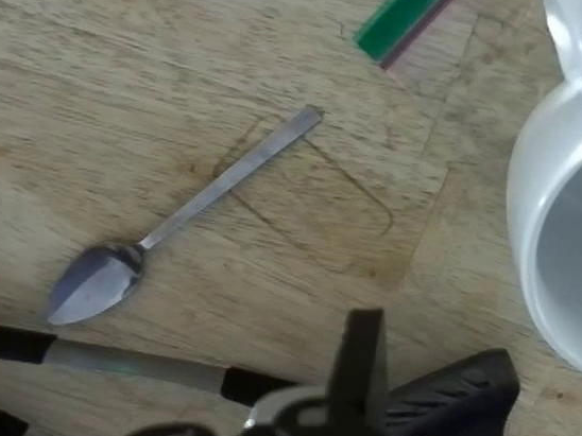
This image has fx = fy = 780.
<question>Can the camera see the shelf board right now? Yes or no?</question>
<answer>No.</answer>
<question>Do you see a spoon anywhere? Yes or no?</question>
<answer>Yes.</answer>
